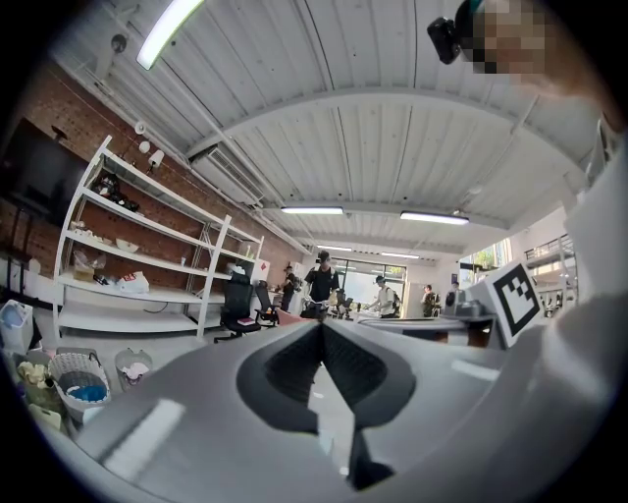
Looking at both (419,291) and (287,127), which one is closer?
(287,127)

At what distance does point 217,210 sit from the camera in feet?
8.239

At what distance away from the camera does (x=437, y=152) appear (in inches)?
48.62

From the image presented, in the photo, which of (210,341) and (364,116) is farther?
(210,341)

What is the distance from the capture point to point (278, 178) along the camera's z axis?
237.8cm

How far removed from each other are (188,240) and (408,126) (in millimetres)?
2862

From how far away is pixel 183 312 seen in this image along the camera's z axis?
1.921m

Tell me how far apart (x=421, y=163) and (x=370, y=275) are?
12.203ft

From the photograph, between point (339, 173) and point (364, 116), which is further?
point (339, 173)

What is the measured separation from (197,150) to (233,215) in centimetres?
149.1

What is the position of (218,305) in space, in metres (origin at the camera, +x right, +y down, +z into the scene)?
(-1.961, 1.110, 2.581)

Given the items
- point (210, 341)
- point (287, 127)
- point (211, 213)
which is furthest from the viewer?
point (211, 213)

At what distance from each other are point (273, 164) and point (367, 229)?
270.0cm

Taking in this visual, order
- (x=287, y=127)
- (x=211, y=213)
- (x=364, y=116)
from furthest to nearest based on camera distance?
(x=211, y=213), (x=287, y=127), (x=364, y=116)

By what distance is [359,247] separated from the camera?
4.361 m

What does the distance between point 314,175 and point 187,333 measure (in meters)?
3.155

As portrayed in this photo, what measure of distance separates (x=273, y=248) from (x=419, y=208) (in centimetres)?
383.6

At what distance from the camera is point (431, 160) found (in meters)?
1.365

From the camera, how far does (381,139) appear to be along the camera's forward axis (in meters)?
1.349

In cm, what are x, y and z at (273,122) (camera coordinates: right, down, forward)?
(-48.2, -146.4, 134.8)

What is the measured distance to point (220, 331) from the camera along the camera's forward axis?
2.132 m

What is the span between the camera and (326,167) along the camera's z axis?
1.967 m

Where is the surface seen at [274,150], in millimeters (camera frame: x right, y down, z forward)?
(-568, -1374, 1783)
